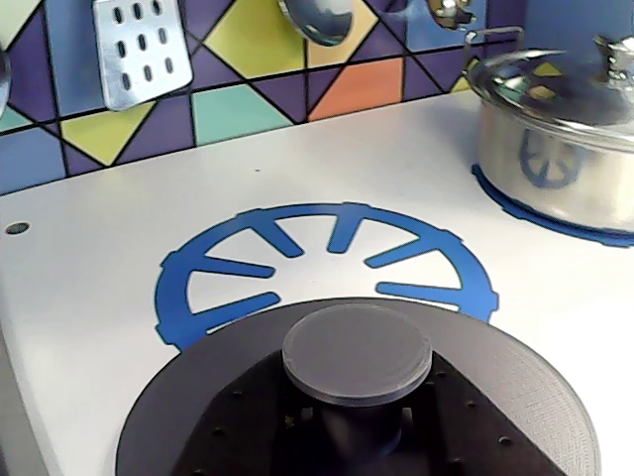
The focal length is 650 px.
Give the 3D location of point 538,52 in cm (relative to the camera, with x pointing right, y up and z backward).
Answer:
(8.4, 7.6, -26.7)

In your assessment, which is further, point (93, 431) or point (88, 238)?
point (88, 238)

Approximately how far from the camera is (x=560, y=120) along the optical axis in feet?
0.664

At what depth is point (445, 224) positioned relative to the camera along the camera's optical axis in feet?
0.735

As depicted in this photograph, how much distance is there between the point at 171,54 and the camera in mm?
242

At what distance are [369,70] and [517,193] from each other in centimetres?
12.1

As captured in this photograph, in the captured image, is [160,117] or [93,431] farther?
[160,117]

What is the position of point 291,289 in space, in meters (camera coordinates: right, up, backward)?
(-0.014, -0.016, -0.190)

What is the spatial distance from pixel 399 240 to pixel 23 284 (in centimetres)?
12.0

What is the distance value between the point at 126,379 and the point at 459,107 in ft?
0.762

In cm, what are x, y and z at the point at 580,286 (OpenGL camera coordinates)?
(7.2, -1.6, -19.0)

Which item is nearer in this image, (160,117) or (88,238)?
(88,238)

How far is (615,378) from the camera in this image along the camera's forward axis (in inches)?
6.09

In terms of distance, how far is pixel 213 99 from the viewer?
28.0 centimetres

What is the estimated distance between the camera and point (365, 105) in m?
0.325

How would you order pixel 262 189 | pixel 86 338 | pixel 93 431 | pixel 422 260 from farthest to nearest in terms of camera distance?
pixel 262 189 → pixel 422 260 → pixel 86 338 → pixel 93 431

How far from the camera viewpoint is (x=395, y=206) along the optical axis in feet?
0.774

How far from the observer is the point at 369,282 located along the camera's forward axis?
0.192m

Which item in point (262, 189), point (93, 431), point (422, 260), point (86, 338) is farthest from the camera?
point (262, 189)

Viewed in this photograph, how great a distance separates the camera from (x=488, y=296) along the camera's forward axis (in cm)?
18.6

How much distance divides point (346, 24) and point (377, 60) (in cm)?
5.3

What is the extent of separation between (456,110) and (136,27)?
0.536 feet

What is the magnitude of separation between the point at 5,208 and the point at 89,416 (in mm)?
127
